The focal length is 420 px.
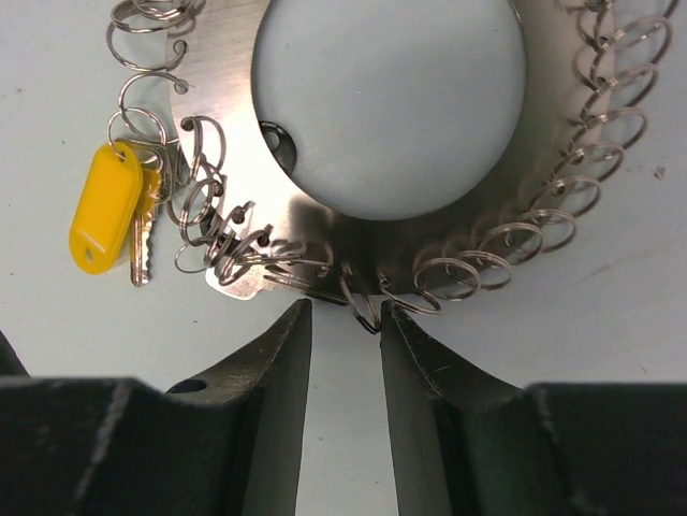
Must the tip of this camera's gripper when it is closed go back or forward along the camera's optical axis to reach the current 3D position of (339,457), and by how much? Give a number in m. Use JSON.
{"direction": "forward", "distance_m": 0.023}

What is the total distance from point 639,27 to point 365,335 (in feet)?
0.44

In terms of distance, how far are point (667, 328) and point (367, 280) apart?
0.11 meters

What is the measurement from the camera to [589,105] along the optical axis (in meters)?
0.13

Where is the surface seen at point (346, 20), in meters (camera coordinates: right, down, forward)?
(-0.001, -0.075, 0.130)

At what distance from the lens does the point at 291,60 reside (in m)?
0.13

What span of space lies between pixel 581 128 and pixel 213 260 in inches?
5.17

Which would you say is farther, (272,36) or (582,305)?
(582,305)

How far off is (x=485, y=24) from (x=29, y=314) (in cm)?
19.3

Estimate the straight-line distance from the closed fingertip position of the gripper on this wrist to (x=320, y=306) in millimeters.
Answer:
11

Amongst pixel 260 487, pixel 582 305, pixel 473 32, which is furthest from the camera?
pixel 582 305

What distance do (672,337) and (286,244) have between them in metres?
0.15

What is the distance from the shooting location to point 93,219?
5.61 inches

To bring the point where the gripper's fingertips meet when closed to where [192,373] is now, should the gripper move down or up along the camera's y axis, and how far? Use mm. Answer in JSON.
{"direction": "down", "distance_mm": 28}

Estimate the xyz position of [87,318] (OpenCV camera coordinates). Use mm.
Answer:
(-101, 22, 160)

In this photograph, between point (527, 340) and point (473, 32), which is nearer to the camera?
point (473, 32)

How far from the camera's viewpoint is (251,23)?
5.13 inches

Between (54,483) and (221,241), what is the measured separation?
121 mm

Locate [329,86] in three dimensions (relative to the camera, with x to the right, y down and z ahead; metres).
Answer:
(-0.006, -0.056, 0.135)

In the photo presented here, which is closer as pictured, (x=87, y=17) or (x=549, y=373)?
(x=87, y=17)

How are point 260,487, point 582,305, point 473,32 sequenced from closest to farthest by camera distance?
point 260,487 → point 473,32 → point 582,305

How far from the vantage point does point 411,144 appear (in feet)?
0.46

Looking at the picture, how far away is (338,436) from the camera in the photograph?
170 mm

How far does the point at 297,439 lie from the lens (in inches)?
4.14

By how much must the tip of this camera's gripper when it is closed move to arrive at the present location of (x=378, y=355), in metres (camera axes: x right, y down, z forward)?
(0.013, 0.019, 0.010)

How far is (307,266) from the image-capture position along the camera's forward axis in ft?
0.49

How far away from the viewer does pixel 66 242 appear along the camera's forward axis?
15.2 centimetres
